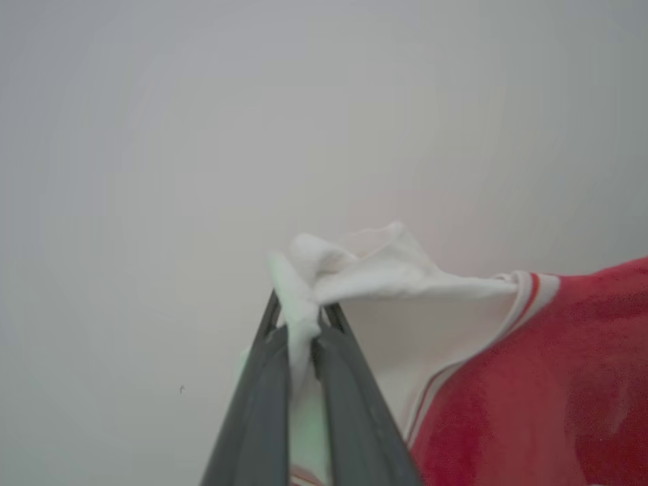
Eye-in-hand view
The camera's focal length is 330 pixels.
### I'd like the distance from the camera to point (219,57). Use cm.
Roughly 21.9cm

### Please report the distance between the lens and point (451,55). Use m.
Roughly 0.231m

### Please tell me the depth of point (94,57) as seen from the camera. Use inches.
Roughly 8.3in

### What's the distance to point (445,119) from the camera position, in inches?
Roughly 9.2in

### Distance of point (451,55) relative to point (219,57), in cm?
Roughly 16.1cm

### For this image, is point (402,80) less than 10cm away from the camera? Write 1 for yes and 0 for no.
0

